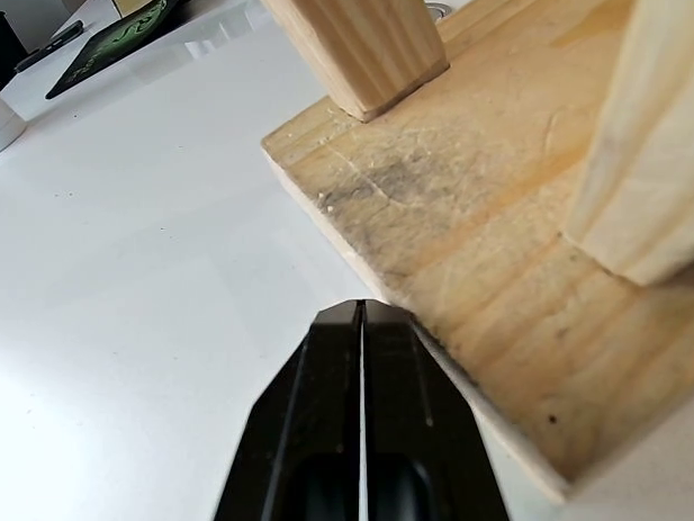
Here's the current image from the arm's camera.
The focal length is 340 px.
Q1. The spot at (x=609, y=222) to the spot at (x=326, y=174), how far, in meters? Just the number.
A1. 0.089

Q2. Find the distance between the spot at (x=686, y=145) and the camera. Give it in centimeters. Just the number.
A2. 6.0

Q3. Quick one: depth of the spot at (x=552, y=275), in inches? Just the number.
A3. 3.2

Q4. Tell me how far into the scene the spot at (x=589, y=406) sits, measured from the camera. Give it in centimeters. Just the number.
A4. 6.7

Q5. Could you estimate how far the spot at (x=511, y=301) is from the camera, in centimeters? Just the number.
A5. 8.2

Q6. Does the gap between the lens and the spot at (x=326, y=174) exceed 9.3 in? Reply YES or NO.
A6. NO.

